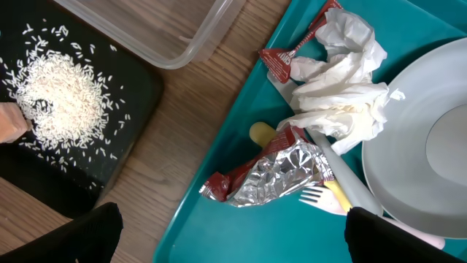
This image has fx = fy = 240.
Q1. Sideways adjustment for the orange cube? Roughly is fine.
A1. 10 inches left

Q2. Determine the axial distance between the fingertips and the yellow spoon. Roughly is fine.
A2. 6 inches

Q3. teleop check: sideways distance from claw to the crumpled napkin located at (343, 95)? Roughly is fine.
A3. 3 inches right

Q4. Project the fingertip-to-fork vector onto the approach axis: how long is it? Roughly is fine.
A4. 5 inches

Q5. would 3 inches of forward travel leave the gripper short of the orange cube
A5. Yep

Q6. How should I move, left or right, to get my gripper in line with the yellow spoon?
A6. Right

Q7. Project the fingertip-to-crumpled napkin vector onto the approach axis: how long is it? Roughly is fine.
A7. 4 inches

